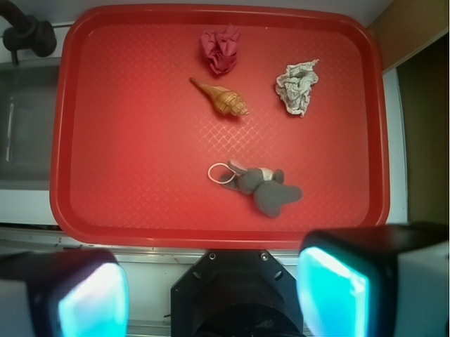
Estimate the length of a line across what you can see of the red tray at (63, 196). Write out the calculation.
Real span ≈ 40.2 cm
Edge pixels: (54, 122), (386, 131)
Apparent span = sqrt((386 - 54)^2 + (131 - 122)^2) = 332 px
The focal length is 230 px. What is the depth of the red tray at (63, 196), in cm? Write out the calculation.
Depth = focal length * real span / apparent span = 230 * 40.2 / 332 = 27.8 cm
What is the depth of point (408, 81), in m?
0.279
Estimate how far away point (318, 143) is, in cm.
28.3
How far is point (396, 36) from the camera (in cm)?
24.8
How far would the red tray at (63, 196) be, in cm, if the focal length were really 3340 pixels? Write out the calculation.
Depth = focal length * real span / apparent span = 3340 * 40.2 / 332 = 404.4 cm
